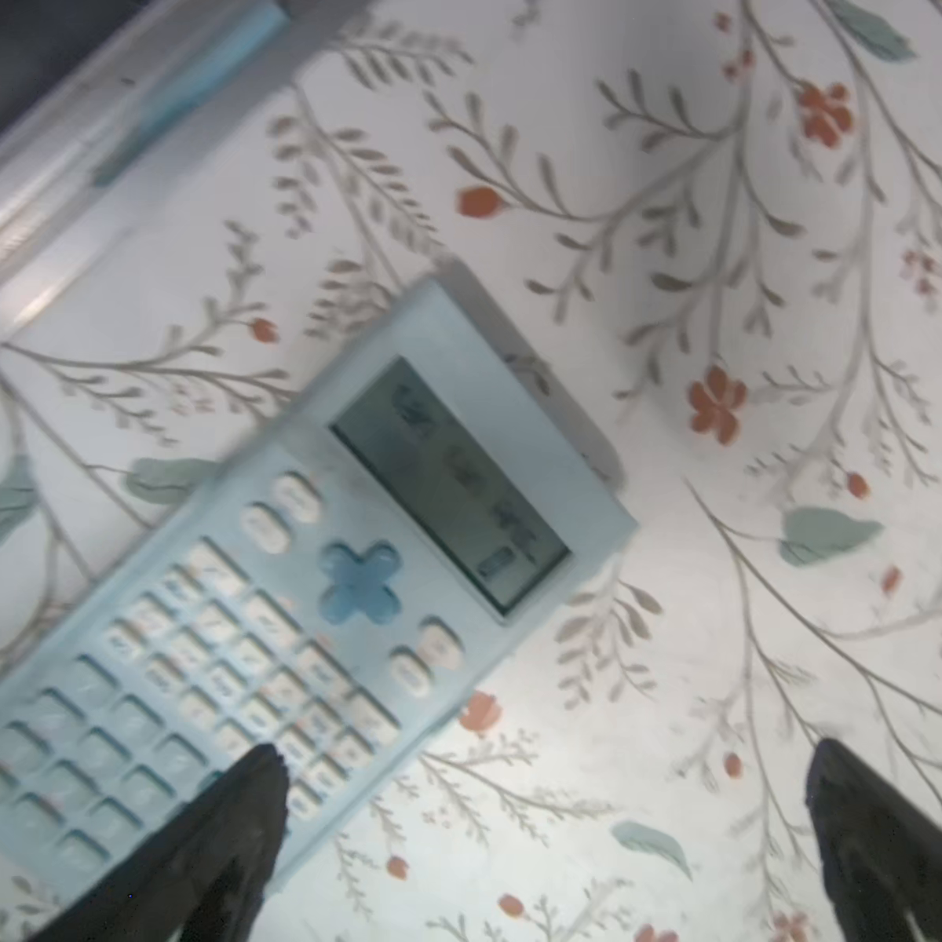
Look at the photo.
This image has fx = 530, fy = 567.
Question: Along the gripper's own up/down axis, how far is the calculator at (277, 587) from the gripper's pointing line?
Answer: Up by 1.0 cm

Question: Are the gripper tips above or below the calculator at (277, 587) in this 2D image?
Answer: Below

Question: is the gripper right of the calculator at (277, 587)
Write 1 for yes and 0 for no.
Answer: 1

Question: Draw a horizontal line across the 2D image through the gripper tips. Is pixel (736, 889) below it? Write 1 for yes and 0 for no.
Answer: 1

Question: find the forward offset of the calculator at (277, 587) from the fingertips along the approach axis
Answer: 3.8 cm

